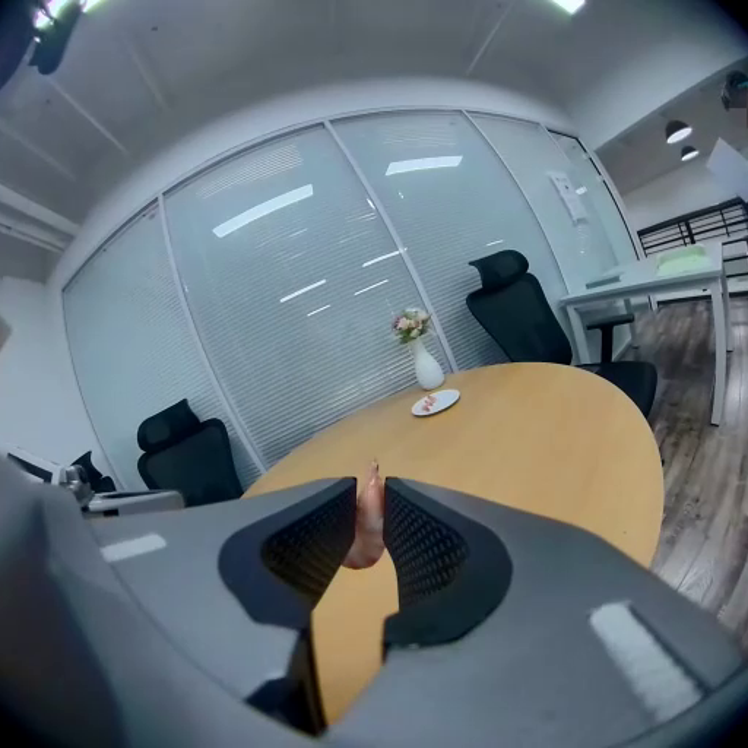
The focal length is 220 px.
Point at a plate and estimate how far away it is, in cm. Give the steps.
Location: (437, 403)
Opposite edges: (411, 411), (459, 395)
Apparent size = sqrt((459 - 411)^2 + (411 - 395)^2) = 51 px
Real size ≈ 15.3 cm
Depth = focal length * real size / apparent size = 220 * 15.3 / 51 = 66.0 cm
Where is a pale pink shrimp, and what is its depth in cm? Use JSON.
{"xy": [368, 514], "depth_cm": 9.9}
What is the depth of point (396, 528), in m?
0.085
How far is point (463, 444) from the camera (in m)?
0.394
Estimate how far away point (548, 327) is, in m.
0.903
